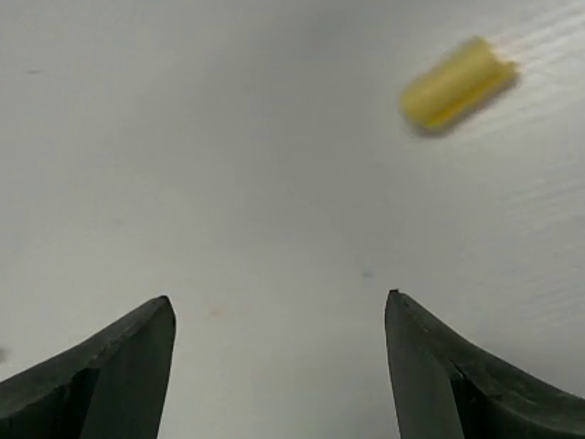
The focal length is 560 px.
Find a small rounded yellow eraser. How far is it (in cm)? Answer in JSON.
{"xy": [473, 74], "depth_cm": 21.2}
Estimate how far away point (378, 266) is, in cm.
24.6
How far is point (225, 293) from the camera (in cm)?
27.8
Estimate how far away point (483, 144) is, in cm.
22.6
